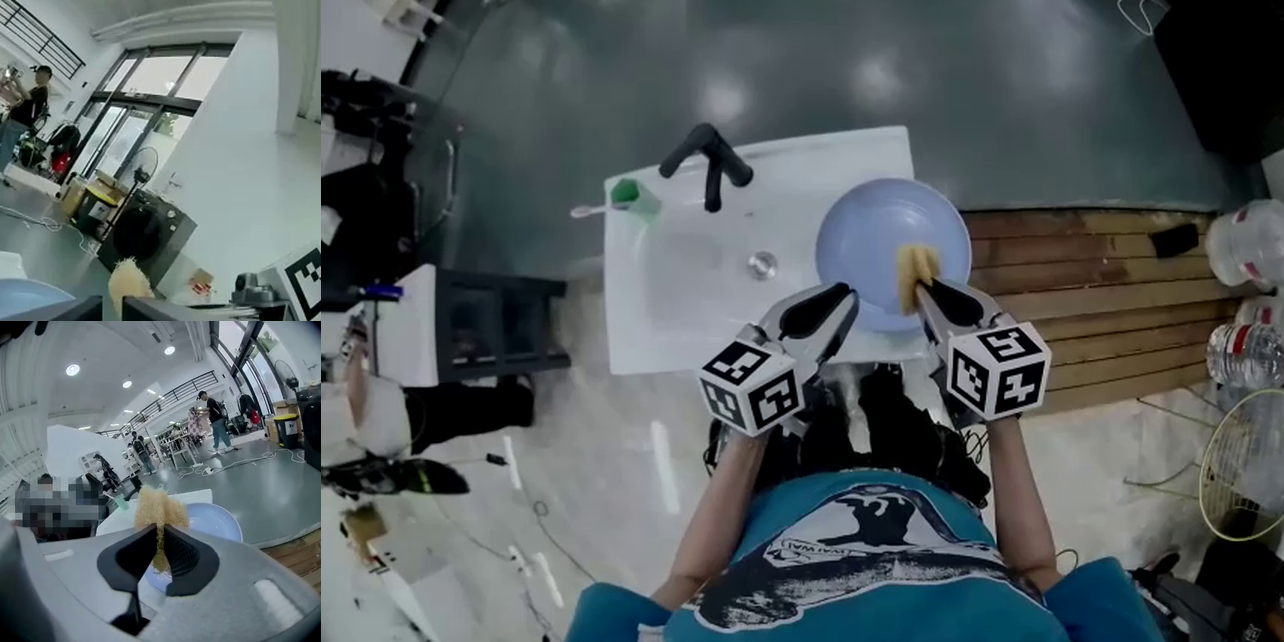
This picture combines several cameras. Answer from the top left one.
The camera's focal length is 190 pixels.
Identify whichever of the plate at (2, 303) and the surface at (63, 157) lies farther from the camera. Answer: The surface at (63, 157).
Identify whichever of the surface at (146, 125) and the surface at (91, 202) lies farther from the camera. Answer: The surface at (146, 125).
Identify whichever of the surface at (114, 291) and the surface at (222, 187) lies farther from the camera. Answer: The surface at (222, 187).
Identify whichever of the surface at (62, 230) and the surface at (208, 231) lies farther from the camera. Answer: The surface at (208, 231).
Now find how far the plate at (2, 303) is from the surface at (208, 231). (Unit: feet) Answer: 7.2 ft.
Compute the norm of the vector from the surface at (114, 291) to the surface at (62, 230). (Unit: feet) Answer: 6.4 ft.
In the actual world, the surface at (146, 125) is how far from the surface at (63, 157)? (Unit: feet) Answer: 6.2 ft.
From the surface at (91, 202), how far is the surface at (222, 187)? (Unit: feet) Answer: 5.2 ft.
